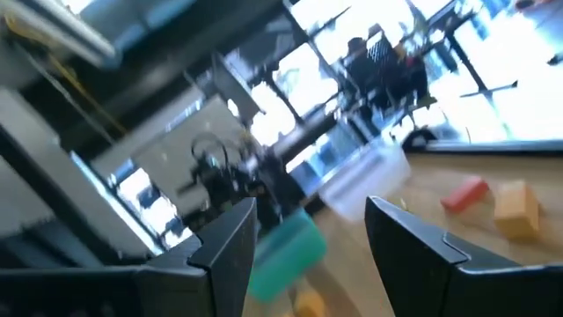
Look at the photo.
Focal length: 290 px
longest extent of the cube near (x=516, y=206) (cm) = 6.7
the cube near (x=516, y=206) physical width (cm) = 4.6
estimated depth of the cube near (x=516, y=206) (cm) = 30.9
